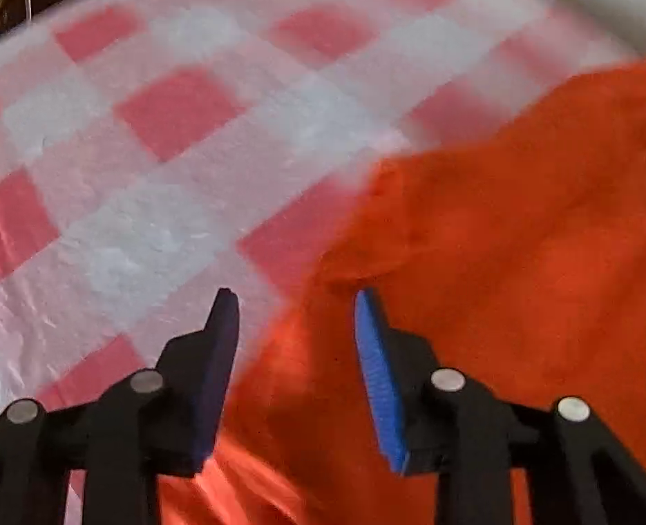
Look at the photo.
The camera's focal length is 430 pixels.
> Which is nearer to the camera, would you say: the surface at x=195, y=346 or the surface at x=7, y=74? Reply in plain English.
The closer one is the surface at x=195, y=346.
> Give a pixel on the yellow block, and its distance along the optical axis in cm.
I don't see the yellow block anywhere in the frame.
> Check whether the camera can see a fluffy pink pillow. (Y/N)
N
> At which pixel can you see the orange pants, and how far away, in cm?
x=544, y=268, 17 centimetres
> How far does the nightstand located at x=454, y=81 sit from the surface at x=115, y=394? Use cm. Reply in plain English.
I don't see a nightstand.
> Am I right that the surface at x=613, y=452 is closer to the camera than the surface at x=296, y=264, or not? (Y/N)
Y
